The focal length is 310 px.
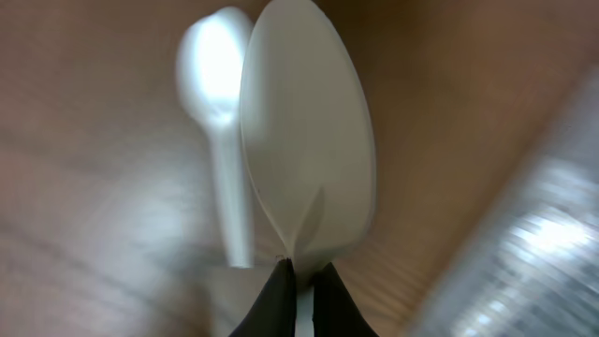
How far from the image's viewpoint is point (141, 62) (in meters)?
0.19

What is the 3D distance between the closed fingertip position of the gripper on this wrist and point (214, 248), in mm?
147

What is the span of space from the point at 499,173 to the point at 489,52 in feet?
0.33

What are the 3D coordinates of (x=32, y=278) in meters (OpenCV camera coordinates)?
(-0.183, 0.074, 0.205)

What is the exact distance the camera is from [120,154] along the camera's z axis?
199mm

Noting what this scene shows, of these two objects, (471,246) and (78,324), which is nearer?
(78,324)

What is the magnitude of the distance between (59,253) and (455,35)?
323 mm

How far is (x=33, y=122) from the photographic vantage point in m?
0.19

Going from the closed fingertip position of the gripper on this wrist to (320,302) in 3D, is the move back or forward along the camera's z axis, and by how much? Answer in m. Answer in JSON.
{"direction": "back", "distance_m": 0.028}

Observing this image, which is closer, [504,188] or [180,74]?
[180,74]

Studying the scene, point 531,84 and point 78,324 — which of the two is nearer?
point 78,324

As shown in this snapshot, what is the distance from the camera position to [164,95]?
0.647ft

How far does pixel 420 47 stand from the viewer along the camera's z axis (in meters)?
0.22

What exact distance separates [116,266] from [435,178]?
0.25m

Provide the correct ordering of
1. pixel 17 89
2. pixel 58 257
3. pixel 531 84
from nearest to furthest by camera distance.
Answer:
1. pixel 17 89
2. pixel 58 257
3. pixel 531 84

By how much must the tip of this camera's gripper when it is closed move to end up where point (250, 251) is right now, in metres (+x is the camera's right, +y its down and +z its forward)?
(-0.038, 0.029, 0.136)

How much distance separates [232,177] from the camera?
21.7 cm

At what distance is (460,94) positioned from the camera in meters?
0.24

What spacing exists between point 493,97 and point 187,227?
25.9cm

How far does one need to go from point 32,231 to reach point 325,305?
8.92 inches

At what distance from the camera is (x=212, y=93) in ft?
0.64

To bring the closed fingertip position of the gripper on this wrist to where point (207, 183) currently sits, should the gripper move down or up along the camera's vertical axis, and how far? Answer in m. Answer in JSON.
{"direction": "up", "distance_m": 0.024}

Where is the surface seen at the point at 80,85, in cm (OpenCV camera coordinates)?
(-13.7, -5.2, 18.7)

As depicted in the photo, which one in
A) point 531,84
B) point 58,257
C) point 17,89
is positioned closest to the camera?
point 17,89

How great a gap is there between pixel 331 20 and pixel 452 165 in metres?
0.15

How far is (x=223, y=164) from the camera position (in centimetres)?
21.3

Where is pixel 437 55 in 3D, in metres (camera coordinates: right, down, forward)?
(0.102, -0.086, 0.228)
